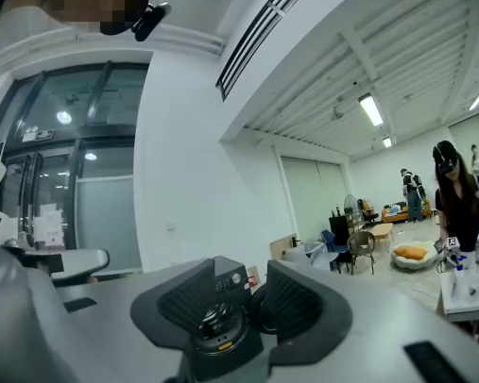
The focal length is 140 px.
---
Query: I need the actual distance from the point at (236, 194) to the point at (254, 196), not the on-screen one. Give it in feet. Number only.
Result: 1.0
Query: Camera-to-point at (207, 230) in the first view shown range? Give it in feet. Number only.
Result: 5.3
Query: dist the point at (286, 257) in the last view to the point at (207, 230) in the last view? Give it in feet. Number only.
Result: 4.2
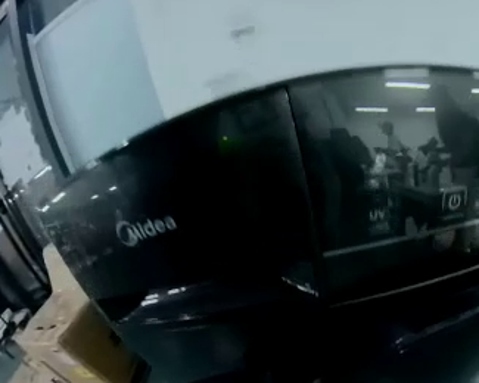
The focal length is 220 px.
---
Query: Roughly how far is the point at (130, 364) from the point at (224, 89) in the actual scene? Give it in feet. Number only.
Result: 3.5
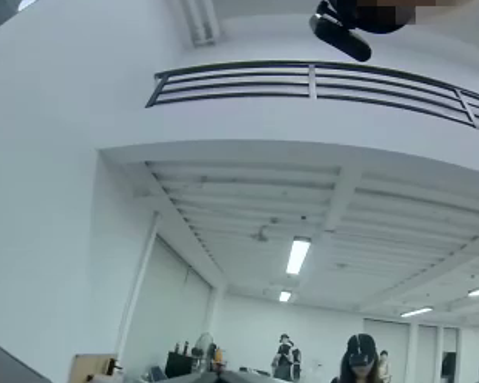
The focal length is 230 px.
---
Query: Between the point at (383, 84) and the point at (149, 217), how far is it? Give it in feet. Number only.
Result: 8.6
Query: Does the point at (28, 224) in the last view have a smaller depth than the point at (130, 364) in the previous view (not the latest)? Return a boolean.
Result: False
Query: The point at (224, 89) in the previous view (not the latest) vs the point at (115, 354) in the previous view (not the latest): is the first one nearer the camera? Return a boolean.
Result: True
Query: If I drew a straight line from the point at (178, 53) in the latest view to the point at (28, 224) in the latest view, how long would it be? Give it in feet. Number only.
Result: 9.1
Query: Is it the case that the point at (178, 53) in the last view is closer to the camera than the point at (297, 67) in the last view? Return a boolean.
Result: False
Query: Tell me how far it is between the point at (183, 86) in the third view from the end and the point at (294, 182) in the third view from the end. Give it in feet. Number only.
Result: 9.0
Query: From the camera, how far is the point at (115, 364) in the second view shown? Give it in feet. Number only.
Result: 2.4
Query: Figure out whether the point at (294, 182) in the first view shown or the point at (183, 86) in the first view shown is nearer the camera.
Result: point at (183, 86) in the first view shown
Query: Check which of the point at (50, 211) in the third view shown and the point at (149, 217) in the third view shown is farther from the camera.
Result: point at (149, 217) in the third view shown
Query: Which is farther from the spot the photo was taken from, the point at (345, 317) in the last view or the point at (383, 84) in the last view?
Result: point at (345, 317) in the last view
